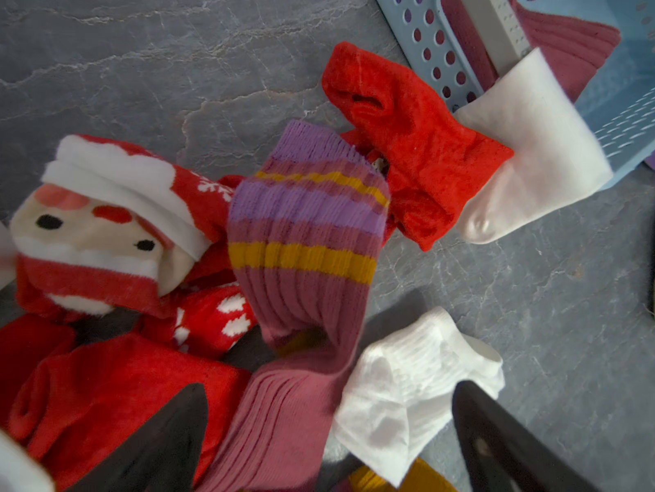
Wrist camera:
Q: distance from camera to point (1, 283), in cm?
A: 13.5 cm.
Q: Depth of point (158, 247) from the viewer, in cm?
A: 13.7 cm or so.
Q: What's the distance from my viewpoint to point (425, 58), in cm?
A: It's roughly 20.6 cm from the lens.
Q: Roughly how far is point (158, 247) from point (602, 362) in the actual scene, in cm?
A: Straight line: 36.9 cm.
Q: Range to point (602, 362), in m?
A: It's roughly 0.256 m from the lens.
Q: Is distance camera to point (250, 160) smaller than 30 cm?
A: yes
